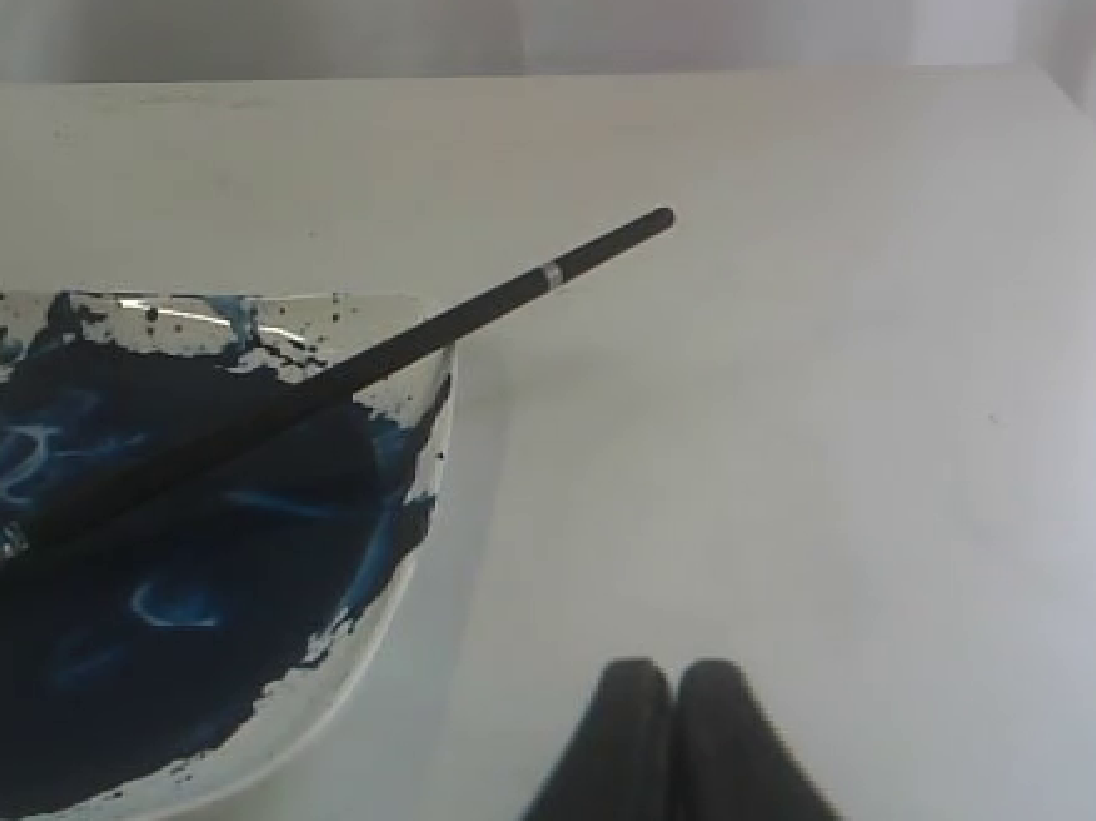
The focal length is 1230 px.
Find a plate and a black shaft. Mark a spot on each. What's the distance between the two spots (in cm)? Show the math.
Plate: pixel (121, 687), depth ≈ 32.6 cm
Black shaft: pixel (93, 504), depth ≈ 36.9 cm
Gap in the image plane ≈ 5.2 cm
Depth gap = 36.9 - 32.6 = 4.3 cm
Total distance = √(gap in the image plane² + depth gap²) = √(5.2² + 4.3²) = 6.7 cm
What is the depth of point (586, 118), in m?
0.65
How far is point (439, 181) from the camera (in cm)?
59.0
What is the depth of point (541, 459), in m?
0.42
